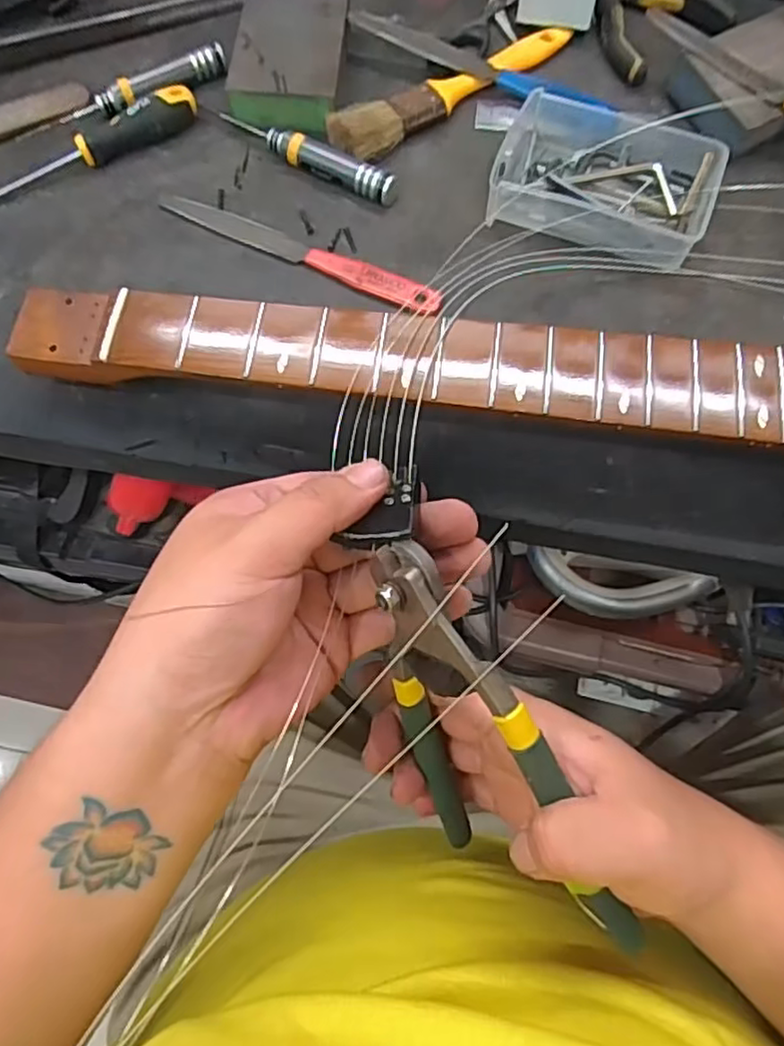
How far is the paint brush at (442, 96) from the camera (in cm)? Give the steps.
Opposite edges: (327, 134), (573, 36)
True span across the view: about 17.1 cm
Span in the image = sqrt((573 - 327)^2 + (134 - 36)^2) = 265 px
Focal length: about 660 px
Distance = focal length * true span / span in the image = 660 * 17.1 / 265 = 42.6 cm
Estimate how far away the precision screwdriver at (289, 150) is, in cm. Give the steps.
Opposite edges: (205, 108), (396, 193)
True span across the view: about 13.0 cm
Span in the image = sqrt((396 - 205)^2 + (193 - 108)^2) = 209 px
Distance = focal length * true span / span in the image = 660 * 13.0 / 209 = 41.1 cm
